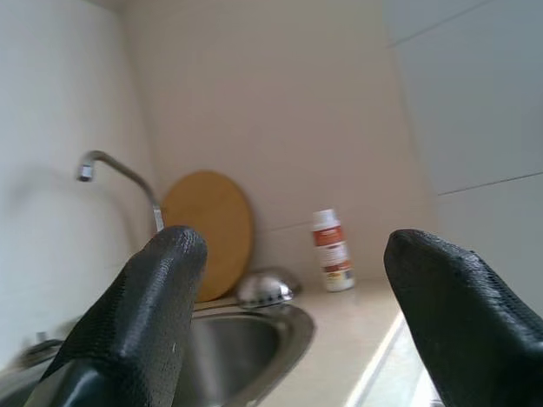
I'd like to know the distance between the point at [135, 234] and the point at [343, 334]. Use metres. 0.548
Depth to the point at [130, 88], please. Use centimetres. 87.2
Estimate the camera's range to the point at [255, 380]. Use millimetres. 350
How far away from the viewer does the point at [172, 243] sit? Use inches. 3.3
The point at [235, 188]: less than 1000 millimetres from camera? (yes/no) Yes
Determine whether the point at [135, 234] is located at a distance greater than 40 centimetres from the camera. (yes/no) Yes
